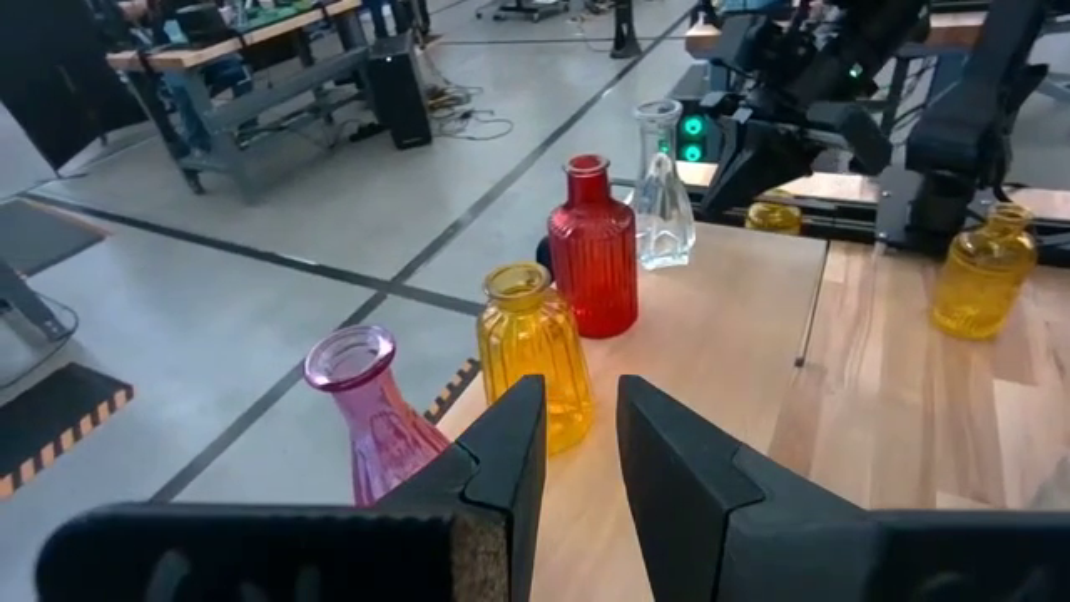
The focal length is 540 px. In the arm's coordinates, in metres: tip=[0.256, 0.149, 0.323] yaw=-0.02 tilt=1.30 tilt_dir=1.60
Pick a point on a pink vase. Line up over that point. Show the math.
Pink vase: at (371, 417)
Going straight down, the gripper lands: below the image
Offset right in the image ~ -0.086 m
Offset up in the image ~ 0.067 m
Image right, in the arm's axes = (cos(yaw), sin(yaw)) = (cos(-0.02), sin(-0.02)) = (1.000, -0.020)
Image up, in the arm's axes = (-sin(yaw), cos(yaw)) = (0.020, 1.000)
Move = offset right * image right + offset up * image up = -0.086 * (1.000, -0.020) + 0.067 * (0.020, 1.000) = (-0.085, 0.069) m
Goal = tip + move = (0.256, 0.149) + (-0.085, 0.069) = (0.171, 0.218) m
Length of the move = sqrt((-0.085)**2 + 0.069**2) = 0.109 m
Lined up already (within 0.02 m)? 0.109 >= 0.02, so no
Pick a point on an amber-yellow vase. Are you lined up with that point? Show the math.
Amber-yellow vase: at (535, 350)
Going straight down, the gripper lands: below the image
Offset right in the image ~ -0.030 m
Offset up in the image ~ 0.141 m
Image right, in the arm's axes = (cos(yaw), sin(yaw)) = (cos(-0.02), sin(-0.02)) = (1.000, -0.020)
Image up, in the arm's axes = (-sin(yaw), cos(yaw)) = (0.020, 1.000)
Move = offset right * image right + offset up * image up = -0.030 * (1.000, -0.020) + 0.141 * (0.020, 1.000) = (-0.027, 0.142) m
Goal = tip + move = (0.256, 0.149) + (-0.027, 0.142) = (0.229, 0.291) m
Length of the move = sqrt((-0.027)**2 + 0.142**2) = 0.145 m
Lined up (within 0.02 m)? 0.145 >= 0.02, so no
